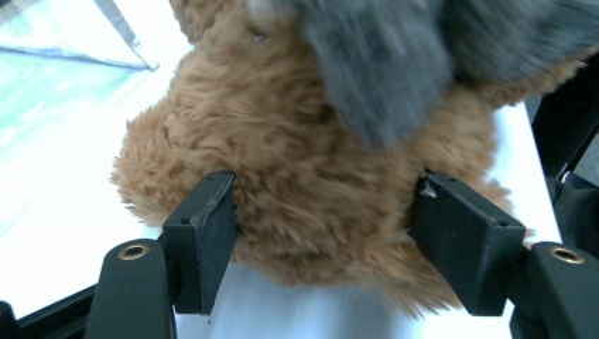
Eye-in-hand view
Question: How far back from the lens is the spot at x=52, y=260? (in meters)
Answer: 0.167 meters

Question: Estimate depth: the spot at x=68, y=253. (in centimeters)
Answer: 16.9 centimeters

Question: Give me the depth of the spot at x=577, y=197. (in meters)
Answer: 0.298 meters

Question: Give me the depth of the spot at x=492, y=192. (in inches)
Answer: 4.1 inches

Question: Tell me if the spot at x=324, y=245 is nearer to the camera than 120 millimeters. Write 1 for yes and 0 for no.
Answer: 1

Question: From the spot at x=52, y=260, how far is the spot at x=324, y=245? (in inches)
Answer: 6.4 inches

